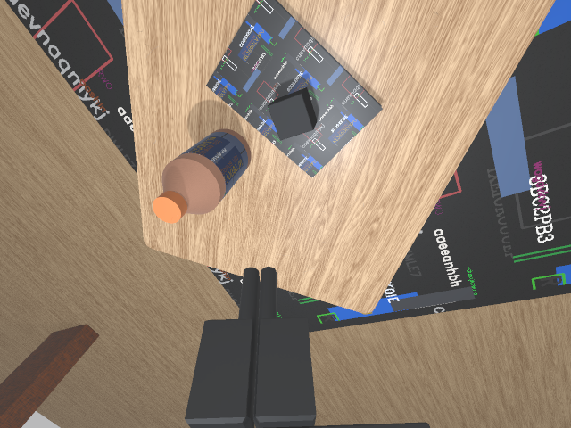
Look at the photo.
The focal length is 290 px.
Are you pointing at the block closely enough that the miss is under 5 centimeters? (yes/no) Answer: Yes.
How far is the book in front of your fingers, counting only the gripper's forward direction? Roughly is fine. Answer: About 28 centimeters.
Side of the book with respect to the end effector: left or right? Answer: Right.
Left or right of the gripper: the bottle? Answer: Left.
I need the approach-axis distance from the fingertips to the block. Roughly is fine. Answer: About 23 centimeters.
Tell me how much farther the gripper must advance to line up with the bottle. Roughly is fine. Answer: About 18 centimeters.
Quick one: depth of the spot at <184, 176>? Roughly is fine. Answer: About 30 centimeters.
